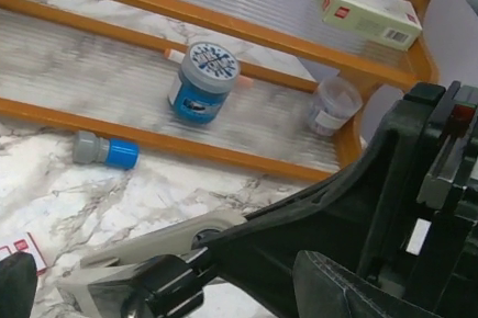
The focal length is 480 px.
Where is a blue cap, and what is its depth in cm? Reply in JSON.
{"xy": [122, 150], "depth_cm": 49.2}
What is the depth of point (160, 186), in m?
0.518
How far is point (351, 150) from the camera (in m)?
0.626
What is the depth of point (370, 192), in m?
0.163
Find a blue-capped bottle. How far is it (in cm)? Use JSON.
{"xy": [210, 66], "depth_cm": 52.1}
